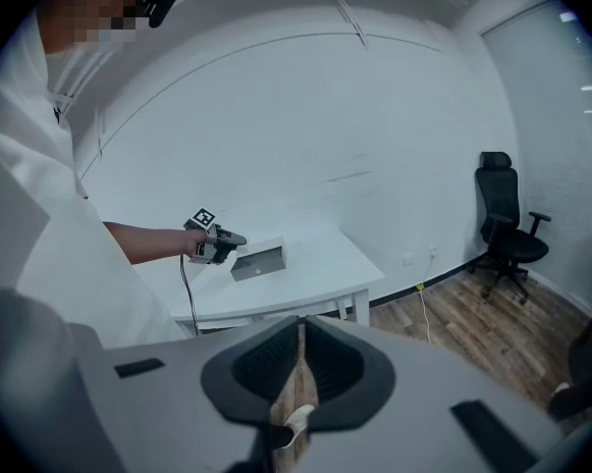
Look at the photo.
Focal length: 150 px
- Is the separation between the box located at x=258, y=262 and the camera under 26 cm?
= No.
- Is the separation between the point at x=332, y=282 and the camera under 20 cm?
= No.
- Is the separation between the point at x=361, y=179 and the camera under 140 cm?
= Yes.
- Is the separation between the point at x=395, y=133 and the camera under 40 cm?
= No.
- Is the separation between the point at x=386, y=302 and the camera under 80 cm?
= No.
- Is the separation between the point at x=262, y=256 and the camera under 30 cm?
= No.
